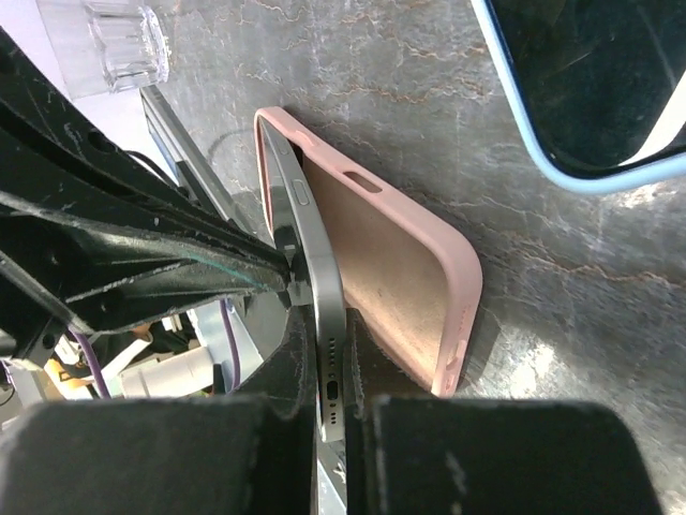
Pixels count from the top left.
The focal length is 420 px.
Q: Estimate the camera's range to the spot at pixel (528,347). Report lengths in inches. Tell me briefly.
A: Looks like 4.6 inches.
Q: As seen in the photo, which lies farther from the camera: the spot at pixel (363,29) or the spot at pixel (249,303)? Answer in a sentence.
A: The spot at pixel (249,303) is farther.
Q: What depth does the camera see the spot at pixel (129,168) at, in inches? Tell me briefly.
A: 5.7 inches, roughly.
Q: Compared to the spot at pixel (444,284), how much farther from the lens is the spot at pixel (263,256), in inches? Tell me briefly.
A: Something like 1.6 inches.
